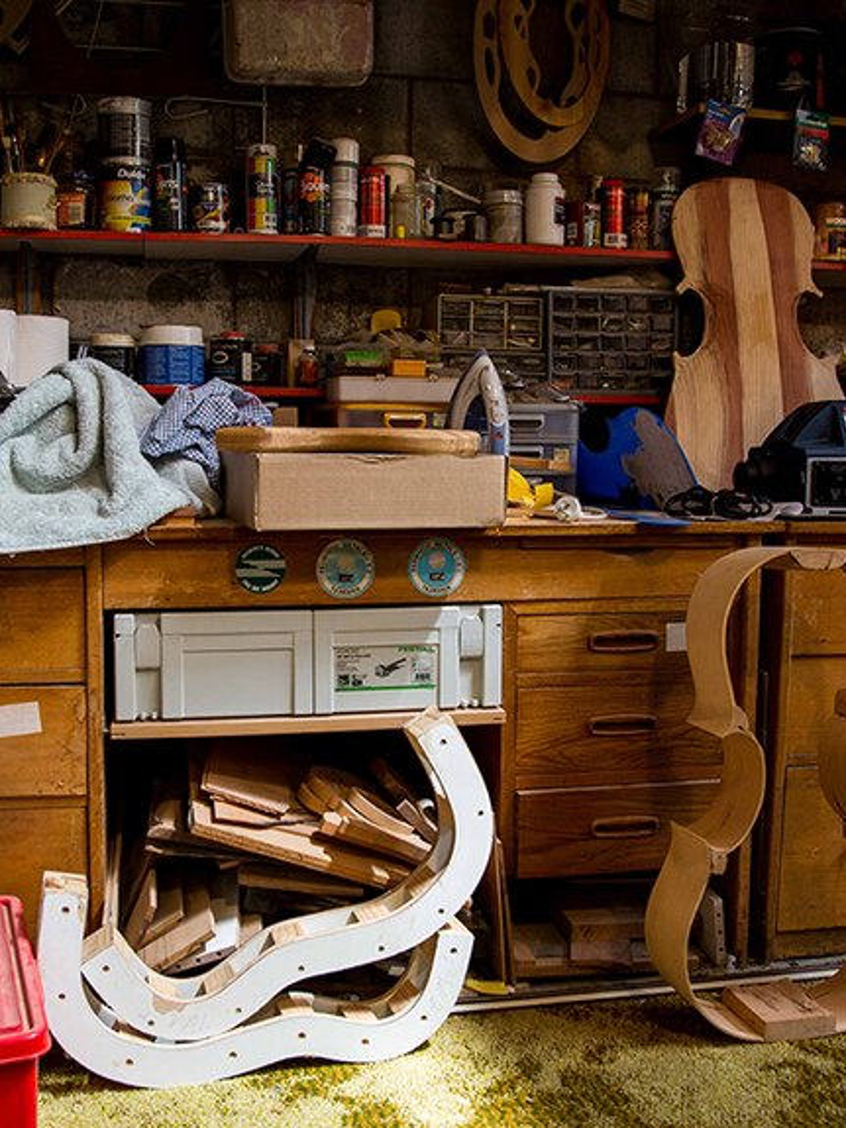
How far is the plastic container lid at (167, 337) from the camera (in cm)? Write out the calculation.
Edges: (138, 335), (204, 336)
Actual span ≈ 16.9 cm
Span in the image = √((204 − 138)² + (336 − 335)²) = 66 px
Focal length ≈ 1160 px
Distance from the camera = focal length × actual span ÷ span in the image = 1160 × 16.9 ÷ 66 = 297.0 cm
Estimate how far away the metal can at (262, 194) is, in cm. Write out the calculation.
Edges: (262, 143), (262, 234)
Actual span ≈ 23.8 cm
Span in the image = 234 − 143 = 91 px
Distance from the camera = focal length × actual span ÷ span in the image = 1160 × 23.8 ÷ 91 = 303.4 cm
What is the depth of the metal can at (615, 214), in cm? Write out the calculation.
Edges: (613, 178), (613, 249)
Actual span ≈ 19.6 cm
Span in the image = 249 − 178 = 71 px
Distance from the camera = focal length × actual span ÷ span in the image = 1160 × 19.6 ÷ 71 = 320.2 cm
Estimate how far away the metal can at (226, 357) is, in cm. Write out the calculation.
Edges: (233, 330), (234, 384)
Actual span ≈ 14.3 cm
Span in the image = √((234 − 233)² + (384 − 330)²) = 54 px
Distance from the camera = focal length × actual span ÷ span in the image = 1160 × 14.3 ÷ 54 = 307.2 cm
